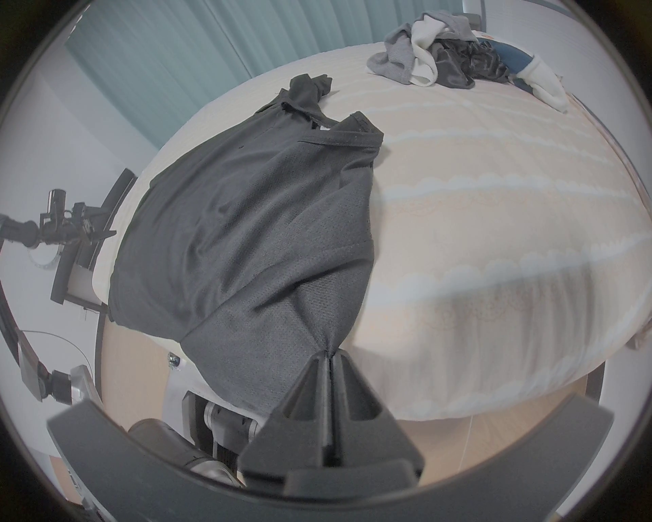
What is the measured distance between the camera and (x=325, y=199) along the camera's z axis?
12.4cm

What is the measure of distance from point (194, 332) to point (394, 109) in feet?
1.052

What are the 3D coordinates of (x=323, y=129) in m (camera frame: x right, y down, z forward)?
(-0.002, -0.151, 0.174)

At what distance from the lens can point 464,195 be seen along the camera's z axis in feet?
0.351

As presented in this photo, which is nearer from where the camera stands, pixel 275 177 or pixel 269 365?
pixel 269 365

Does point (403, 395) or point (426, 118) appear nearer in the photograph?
point (403, 395)

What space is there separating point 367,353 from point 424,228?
0.087m

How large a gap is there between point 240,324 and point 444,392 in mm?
131

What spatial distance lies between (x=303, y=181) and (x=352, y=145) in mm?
53

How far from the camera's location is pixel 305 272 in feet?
0.338

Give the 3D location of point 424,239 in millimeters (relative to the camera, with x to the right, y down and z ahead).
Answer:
(65, -14, 105)

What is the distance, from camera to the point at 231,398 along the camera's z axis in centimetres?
10.3

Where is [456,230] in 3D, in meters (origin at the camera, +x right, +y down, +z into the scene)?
(0.088, -0.020, 0.100)

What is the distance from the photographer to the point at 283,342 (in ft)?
0.327

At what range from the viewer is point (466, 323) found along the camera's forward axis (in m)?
0.080

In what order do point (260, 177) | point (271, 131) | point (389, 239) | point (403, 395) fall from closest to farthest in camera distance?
point (403, 395), point (389, 239), point (260, 177), point (271, 131)

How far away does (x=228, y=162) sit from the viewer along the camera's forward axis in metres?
0.215

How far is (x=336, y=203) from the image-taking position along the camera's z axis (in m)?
0.116

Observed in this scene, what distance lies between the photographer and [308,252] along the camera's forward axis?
10.6 centimetres

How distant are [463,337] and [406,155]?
15.1cm

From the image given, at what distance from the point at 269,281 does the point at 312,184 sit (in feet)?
0.291

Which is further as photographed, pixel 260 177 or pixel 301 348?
pixel 260 177

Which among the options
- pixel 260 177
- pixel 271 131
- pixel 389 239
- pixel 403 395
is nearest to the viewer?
pixel 403 395
